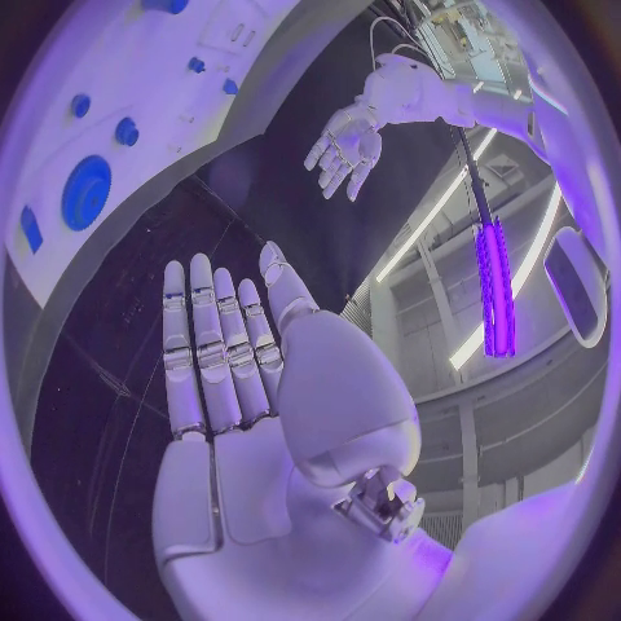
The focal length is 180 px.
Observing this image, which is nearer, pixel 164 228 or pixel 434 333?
pixel 164 228

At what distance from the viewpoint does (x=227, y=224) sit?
0.80m

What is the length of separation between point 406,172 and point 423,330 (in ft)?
7.05

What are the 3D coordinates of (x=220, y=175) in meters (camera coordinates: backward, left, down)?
(-0.774, 0.456, -0.585)

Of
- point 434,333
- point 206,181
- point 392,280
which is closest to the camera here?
point 206,181

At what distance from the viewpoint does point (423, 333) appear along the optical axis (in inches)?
95.25

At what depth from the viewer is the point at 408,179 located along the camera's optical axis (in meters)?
1.02

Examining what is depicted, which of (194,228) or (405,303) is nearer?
(194,228)

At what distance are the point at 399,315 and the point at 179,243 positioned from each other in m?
3.10

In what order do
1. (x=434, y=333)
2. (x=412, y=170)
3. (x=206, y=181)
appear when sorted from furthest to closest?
1. (x=434, y=333)
2. (x=412, y=170)
3. (x=206, y=181)

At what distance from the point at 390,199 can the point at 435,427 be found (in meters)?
2.03

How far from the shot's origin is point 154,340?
0.53 metres

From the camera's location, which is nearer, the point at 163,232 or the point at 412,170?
the point at 163,232

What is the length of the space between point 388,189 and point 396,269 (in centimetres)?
211.2

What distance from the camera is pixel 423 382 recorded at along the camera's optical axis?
202.8cm

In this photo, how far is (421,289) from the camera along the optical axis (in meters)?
2.58

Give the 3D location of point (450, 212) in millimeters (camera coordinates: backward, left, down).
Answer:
(-2386, -2733, -1455)

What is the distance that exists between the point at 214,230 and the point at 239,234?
0.452 ft

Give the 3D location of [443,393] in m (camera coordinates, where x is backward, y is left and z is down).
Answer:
(-1.508, -1.557, 0.759)

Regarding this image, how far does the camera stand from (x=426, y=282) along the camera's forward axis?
252.5cm

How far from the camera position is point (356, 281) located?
141.7 centimetres

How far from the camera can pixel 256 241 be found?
904 millimetres

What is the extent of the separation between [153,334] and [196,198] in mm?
543
